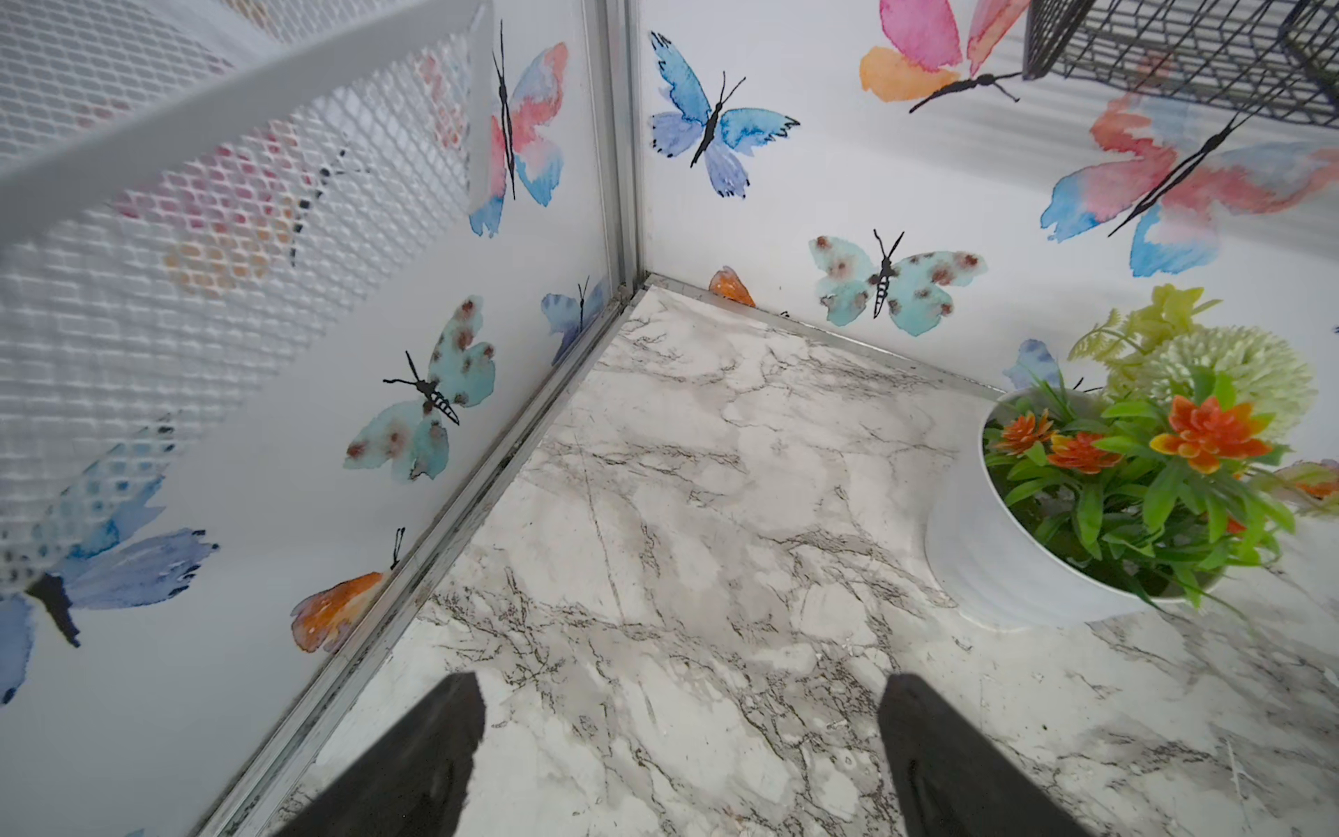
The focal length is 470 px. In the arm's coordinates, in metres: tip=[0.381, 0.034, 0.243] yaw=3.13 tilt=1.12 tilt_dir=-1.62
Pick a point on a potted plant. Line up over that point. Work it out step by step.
Potted plant: pixel (1109, 498)
Spot straight below the gripper: (653, 770)
Offset right in the image ~ 0.217 m
Offset up in the image ~ 0.095 m
Image right, in the arm's axes = (cos(yaw), sin(yaw)) = (cos(3.13), sin(3.13)) = (-1.000, 0.012)
Image up, in the arm's axes = (-sin(yaw), cos(yaw)) = (-0.012, -1.000)
Move = offset right * image right + offset up * image up = 0.217 * (-1.000, 0.012) + 0.095 * (-0.012, -1.000) = (-0.218, -0.092) m
New position = tip + move = (0.381, 0.034) + (-0.218, -0.092) = (0.163, -0.058) m
Length of the move = sqrt((-0.218)**2 + (-0.092)**2) = 0.237 m
Lined up already (within 0.02 m)? 0.237 >= 0.02, so no
